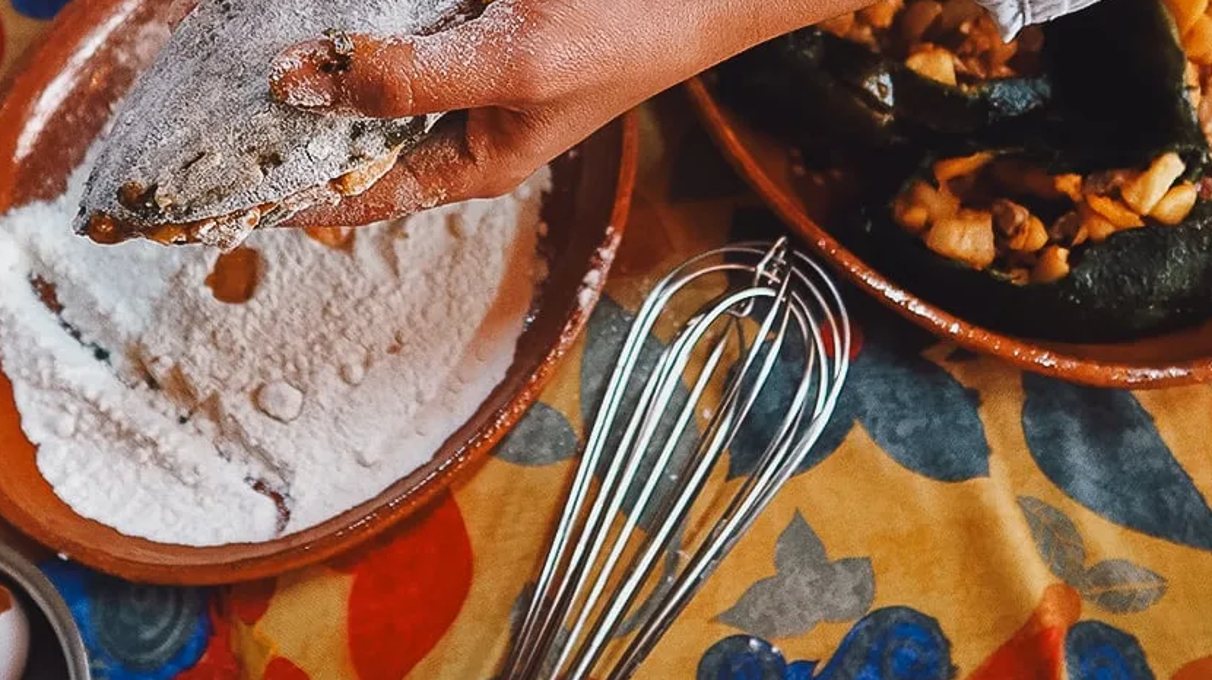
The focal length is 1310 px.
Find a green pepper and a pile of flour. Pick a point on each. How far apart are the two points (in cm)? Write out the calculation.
Green pepper: pixel (1094, 279), depth ≈ 42.9 cm
Pile of flour: pixel (256, 361), depth ≈ 42.8 cm
Gap in the image plane ≈ 27.4 cm
Depth gap = 42.9 - 42.8 = 0.1 cm
Distance = √(gap in the image plane² + depth gap²) = √(27.4² + 0.1²) = 27.4 cm
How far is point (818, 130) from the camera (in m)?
0.468
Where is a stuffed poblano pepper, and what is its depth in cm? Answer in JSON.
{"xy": [1063, 247], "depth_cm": 44.0}
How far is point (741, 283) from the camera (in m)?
0.460
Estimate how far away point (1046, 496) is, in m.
0.442
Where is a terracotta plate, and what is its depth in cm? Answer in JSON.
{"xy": [40, 168], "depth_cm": 43.6}
